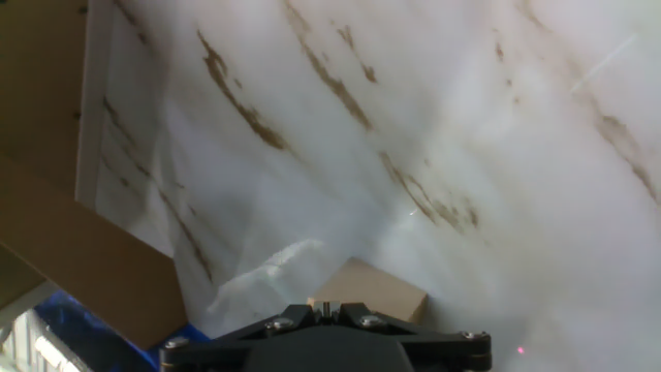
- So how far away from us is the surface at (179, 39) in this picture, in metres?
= 0.363
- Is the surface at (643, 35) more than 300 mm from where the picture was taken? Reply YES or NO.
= NO
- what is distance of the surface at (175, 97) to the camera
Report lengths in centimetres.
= 38.4
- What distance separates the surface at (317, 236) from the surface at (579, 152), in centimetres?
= 18.2
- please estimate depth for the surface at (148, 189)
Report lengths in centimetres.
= 43.5
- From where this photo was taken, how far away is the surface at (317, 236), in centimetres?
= 34.6
